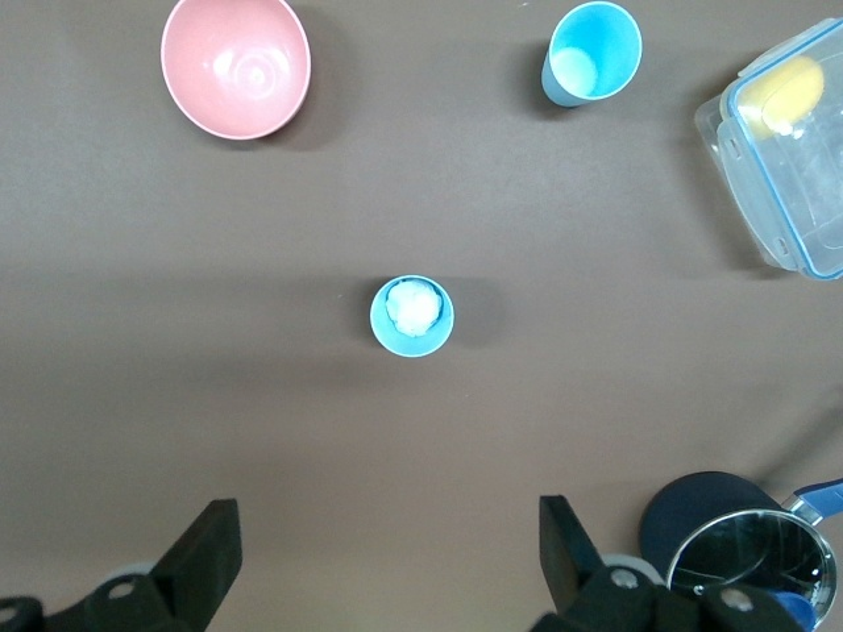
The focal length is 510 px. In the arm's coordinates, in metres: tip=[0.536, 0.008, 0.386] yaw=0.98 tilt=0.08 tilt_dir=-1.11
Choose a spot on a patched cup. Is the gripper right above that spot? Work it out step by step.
Patched cup: pixel (410, 317)
Going straight down, the gripper lands at: (425, 309)
Error right in the picture: about -0.016 m
Error up in the picture: about -0.008 m
Picture right, in the arm's axes = (cos(yaw), sin(yaw)) = (cos(0.98), sin(0.98)) = (0.557, 0.830)
Picture up, in the arm's axes = (-sin(yaw), cos(yaw)) = (-0.830, 0.557)
Move = error right * picture right + error up * picture up = -0.016 * (0.557, 0.830) + (-0.008) * (-0.830, 0.557) = (-0.002, -0.018) m
Target = tip + move = (0.536, 0.008) + (-0.002, -0.018) = (0.534, -0.010) m
Distance to move = sqrt((-0.002)^2 + (-0.018)^2) = 0.018 m
Lined up (within 0.02 m)? 0.018 < 0.02, so yes
